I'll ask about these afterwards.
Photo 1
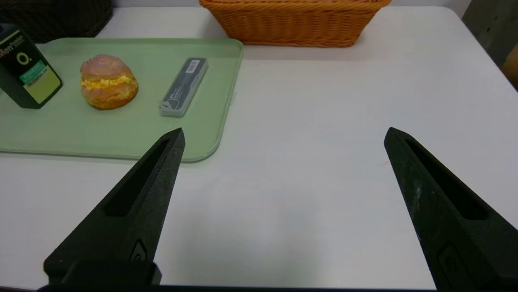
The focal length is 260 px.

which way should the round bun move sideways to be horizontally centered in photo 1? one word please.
right

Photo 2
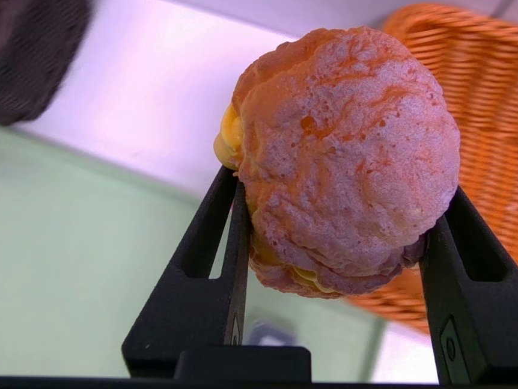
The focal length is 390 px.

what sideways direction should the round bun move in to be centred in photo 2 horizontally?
left

